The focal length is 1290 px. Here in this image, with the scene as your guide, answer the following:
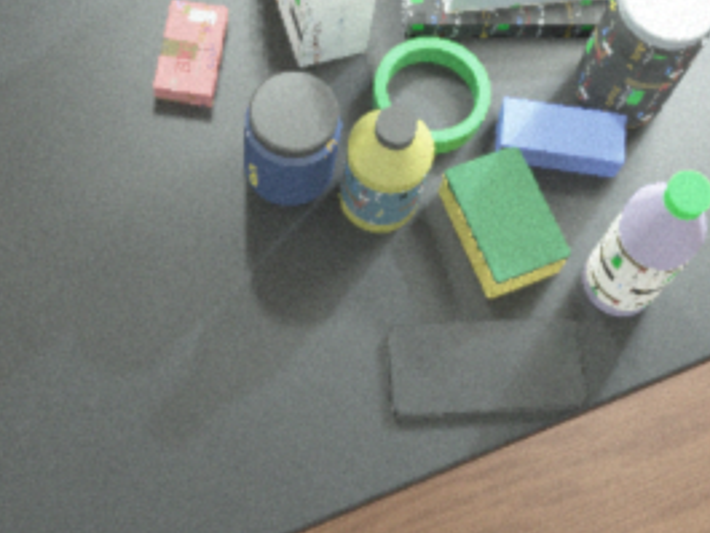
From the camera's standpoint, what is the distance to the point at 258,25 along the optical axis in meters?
1.060

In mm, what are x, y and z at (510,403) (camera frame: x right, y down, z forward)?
(115, 100, 960)

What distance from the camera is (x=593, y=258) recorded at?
38.47 inches

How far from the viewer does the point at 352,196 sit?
3.183 ft

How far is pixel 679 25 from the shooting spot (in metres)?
0.925

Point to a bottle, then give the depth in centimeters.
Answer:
(649, 245), 87.8 centimeters

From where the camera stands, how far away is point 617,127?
3.352ft

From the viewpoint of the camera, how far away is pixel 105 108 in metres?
1.023

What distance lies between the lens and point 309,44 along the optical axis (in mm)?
1017

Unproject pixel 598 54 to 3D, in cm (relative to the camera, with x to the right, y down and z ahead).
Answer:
(19.0, -16.5, 99.0)

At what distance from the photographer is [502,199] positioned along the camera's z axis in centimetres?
98.2
